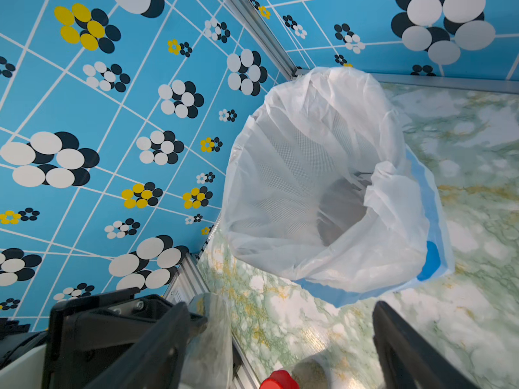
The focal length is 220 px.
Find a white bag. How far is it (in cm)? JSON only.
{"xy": [324, 219], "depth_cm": 46.6}
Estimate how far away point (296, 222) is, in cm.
42.8
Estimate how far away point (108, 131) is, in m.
0.523
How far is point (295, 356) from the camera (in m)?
0.442
